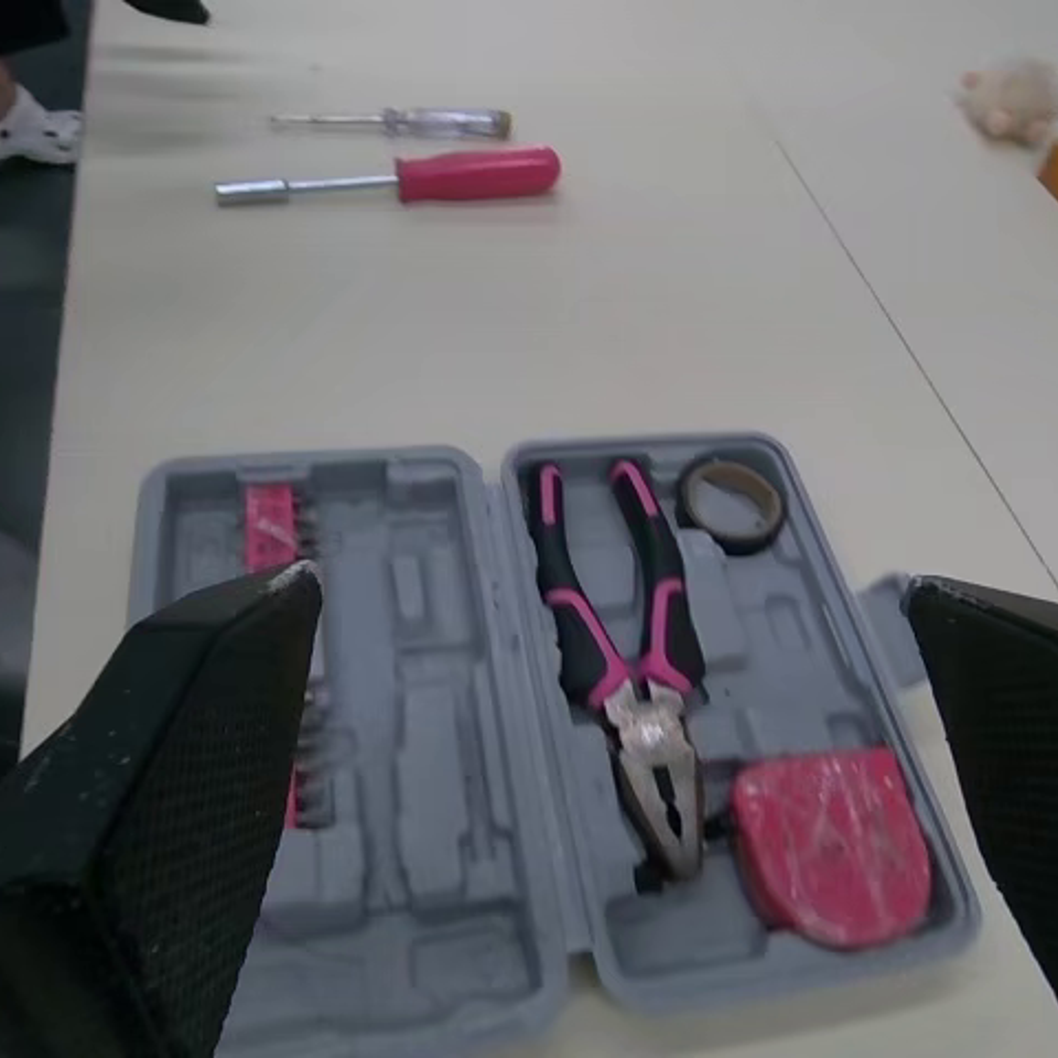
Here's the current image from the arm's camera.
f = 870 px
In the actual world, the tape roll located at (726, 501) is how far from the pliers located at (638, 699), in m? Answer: Somewhere around 0.101 metres.
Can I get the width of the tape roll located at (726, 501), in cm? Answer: Around 4.3 centimetres across.
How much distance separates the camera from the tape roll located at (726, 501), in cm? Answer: That's 34.8 centimetres.
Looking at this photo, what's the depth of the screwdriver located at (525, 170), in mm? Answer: 442 millimetres or so.
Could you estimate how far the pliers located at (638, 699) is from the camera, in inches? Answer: Maybe 11.2 inches.
